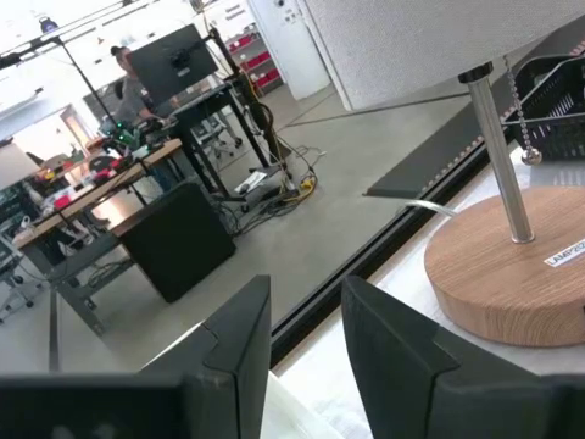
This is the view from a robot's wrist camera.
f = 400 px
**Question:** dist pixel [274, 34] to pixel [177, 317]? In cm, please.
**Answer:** ~353 cm.

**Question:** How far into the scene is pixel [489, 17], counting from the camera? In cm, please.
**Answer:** ~19 cm.

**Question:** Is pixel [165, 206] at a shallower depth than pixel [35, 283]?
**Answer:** Yes.

